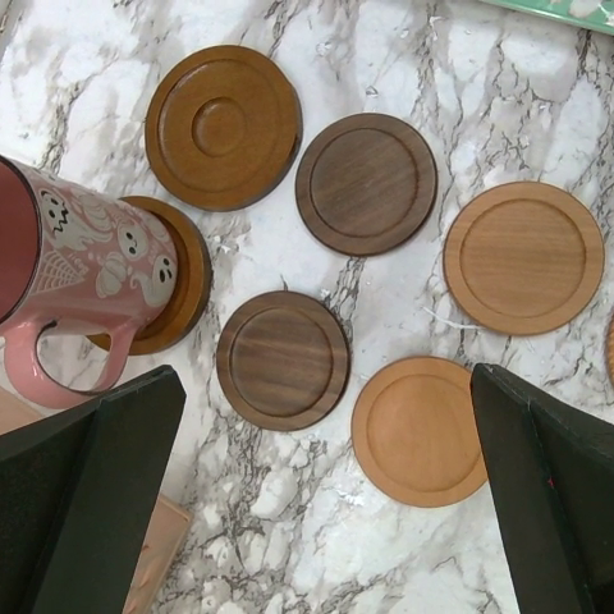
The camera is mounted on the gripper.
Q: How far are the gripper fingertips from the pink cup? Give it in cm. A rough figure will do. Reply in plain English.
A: About 15 centimetres straight-line.
